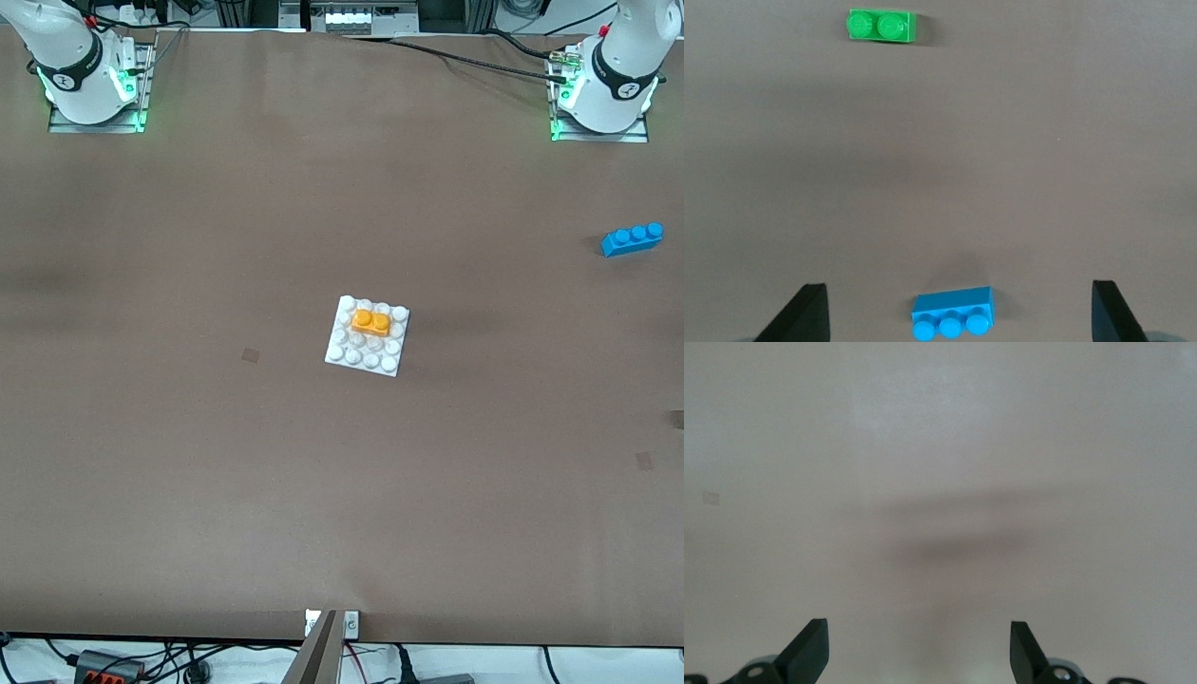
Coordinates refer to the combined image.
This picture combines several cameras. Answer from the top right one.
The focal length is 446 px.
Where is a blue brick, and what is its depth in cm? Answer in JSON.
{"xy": [953, 314], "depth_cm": 51.9}
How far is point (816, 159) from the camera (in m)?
0.531
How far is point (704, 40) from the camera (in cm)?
50.7
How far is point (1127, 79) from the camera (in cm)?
50.3
